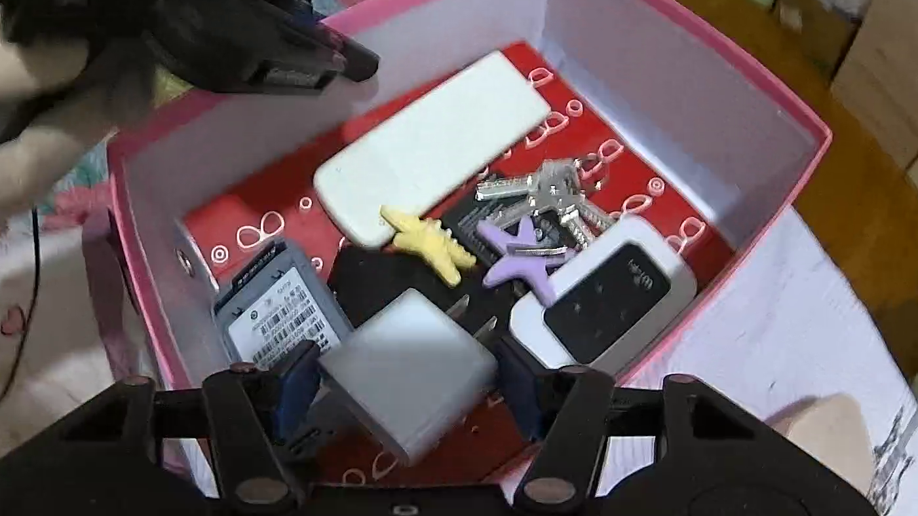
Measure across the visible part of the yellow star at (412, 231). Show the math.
True span ≈ 5.4 cm
Edges: (380, 209), (468, 270)
Apparent span = √((468 - 380)² + (270 - 209)²) = 107 px
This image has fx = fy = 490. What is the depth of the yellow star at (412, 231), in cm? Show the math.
Depth = focal length × true span / apparent span = 490 × 5.4 / 107 = 24.7 cm
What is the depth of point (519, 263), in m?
0.235
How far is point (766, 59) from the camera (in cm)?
133.9
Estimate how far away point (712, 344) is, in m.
0.231
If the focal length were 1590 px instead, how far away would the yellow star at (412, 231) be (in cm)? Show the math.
Depth = focal length × true span / apparent span = 1590 × 5.4 / 107 = 80.2 cm
